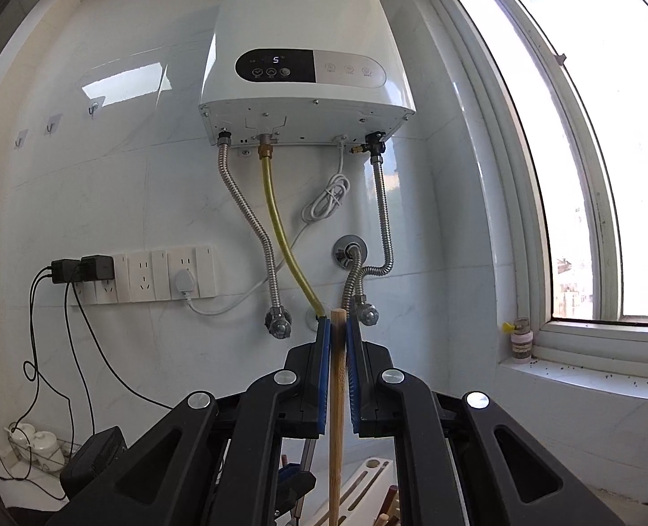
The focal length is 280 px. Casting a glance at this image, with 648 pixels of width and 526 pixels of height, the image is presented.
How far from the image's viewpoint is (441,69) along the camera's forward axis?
454mm

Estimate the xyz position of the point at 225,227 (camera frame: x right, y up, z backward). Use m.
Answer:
(-0.174, 0.062, -0.462)

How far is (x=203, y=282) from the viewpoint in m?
0.441

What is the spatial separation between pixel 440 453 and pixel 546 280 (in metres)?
0.498

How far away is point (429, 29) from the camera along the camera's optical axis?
44.3 centimetres

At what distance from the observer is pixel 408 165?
557 mm

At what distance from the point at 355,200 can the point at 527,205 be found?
335 millimetres

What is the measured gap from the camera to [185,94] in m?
0.451

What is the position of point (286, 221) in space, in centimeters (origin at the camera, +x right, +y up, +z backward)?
(-6.7, 7.3, -48.6)

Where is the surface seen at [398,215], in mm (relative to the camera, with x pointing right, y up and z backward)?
(152, 98, -544)

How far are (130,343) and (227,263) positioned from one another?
0.254 metres

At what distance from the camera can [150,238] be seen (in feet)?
1.408

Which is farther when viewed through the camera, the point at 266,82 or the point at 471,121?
the point at 471,121

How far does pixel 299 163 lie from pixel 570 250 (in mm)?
530

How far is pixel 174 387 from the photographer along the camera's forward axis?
42.7 centimetres

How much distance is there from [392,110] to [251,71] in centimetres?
22.7

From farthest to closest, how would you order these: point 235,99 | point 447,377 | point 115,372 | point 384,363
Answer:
point 447,377 → point 115,372 → point 235,99 → point 384,363

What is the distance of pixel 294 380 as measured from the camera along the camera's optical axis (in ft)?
0.252

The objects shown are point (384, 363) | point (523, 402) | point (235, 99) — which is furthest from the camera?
point (523, 402)

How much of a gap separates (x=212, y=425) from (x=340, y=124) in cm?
46.0

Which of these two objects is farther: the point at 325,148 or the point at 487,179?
the point at 325,148

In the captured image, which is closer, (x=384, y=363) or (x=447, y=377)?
(x=384, y=363)

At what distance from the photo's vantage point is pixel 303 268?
1.615 ft
